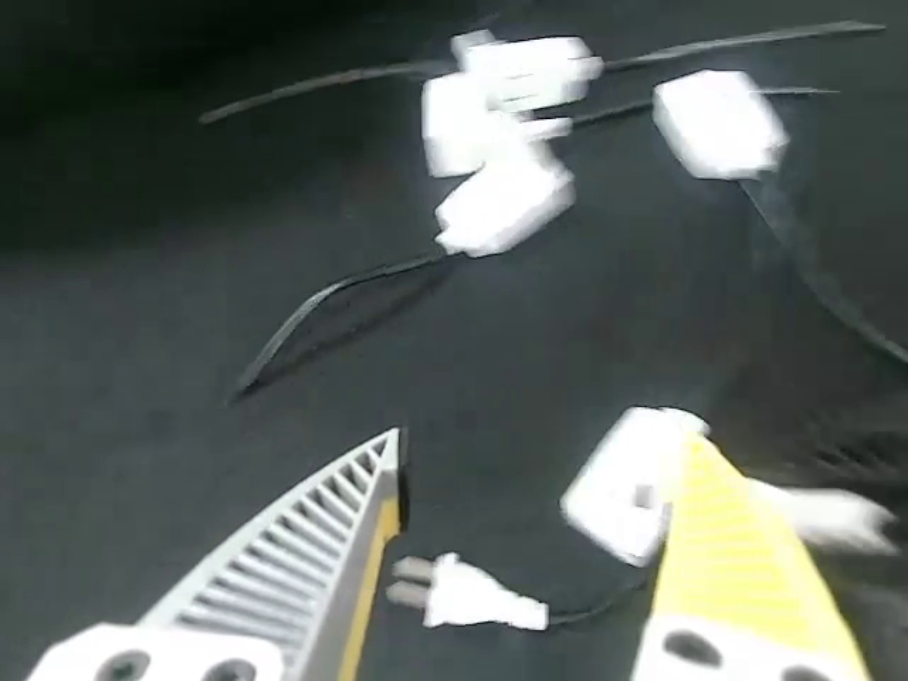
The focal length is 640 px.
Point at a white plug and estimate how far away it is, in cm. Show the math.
Position in the image: (720, 126)
Endpoints: (673, 149), (767, 102)
Apparent size = √((767 − 673)² + (149 − 102)²) = 105 px
Physical size ≈ 4.7 cm
Depth = focal length × physical size / apparent size = 640 × 4.7 / 105 = 28.6 cm
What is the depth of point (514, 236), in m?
0.284
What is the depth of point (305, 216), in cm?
31.0
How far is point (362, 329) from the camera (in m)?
0.278
